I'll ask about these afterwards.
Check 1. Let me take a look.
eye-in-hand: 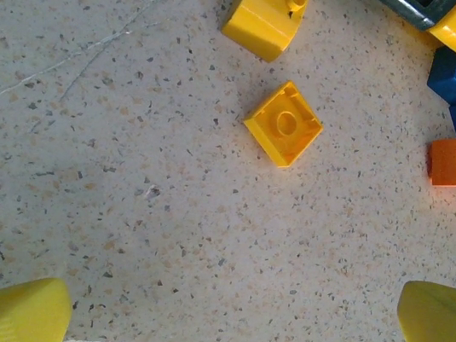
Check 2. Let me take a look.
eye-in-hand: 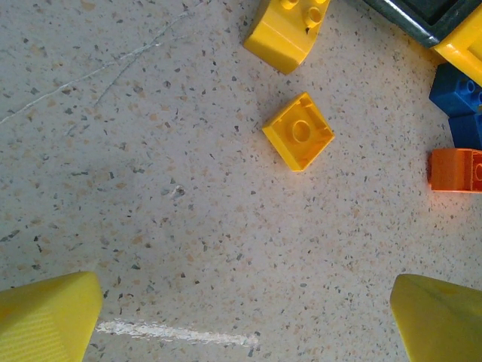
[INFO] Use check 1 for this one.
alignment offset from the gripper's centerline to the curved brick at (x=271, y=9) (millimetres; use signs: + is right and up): (17, 72)
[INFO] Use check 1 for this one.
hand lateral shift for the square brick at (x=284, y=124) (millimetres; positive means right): 25
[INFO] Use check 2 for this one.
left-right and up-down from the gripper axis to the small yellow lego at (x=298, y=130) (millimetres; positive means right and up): (28, 25)
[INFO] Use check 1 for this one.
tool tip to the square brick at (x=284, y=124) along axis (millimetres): 93
